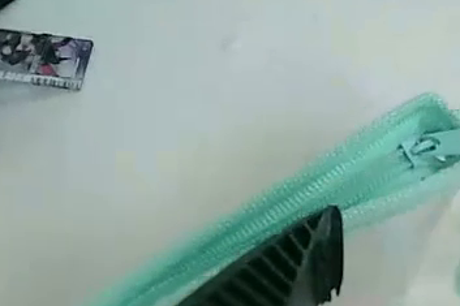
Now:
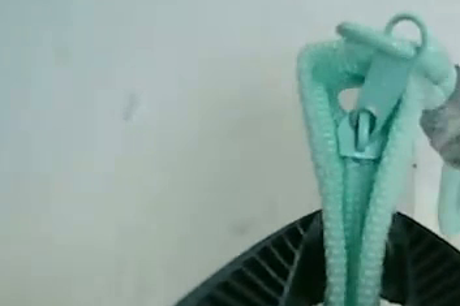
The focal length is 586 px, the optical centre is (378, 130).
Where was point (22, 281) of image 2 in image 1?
[106, 175]
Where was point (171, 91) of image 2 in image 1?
[267, 33]
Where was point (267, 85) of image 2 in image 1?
[356, 39]
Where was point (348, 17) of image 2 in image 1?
out of view
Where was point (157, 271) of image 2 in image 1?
[230, 183]
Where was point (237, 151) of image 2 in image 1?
[320, 92]
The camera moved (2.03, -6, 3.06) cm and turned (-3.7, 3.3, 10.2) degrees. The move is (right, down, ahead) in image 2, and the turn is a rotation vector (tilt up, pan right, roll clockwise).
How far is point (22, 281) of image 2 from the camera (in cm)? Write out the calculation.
In image 1: (106, 175)
Lens distortion: small
Corrected for the turn = (106, 175) rotated by (3.7, -3.3, -10.2) degrees = (75, 190)
Disparity in y = 190 - 281 = -91 px
Pixels from centre = 190 - 130 = 60 px
Depth = (focal length · move down - pixels from centre · move ahead) / disparity = (586 · (-6) - 60 · 3.06) / (-91) = (-3516 - 183.6) / (-91) = -3699.6 / (-91) = 40.7 cm
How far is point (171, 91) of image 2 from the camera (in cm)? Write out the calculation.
In image 1: (267, 33)
Lens distortion: small
Corrected for the turn = (267, 33) rotated by (3.7, -3.3, -10.2) degrees = (211, 17)
Disparity in y = 17 - 91 = -74 px
Pixels from centre = 17 - 130 = -113 px
Depth = (focal length · move down - pixels from centre · move ahead) / disparity = (586 · (-6) - (-113) · 3.06) / (-74) = (-3516 - (-345.78)) / (-74) = -3170.22 / (-74) = 42.8 cm
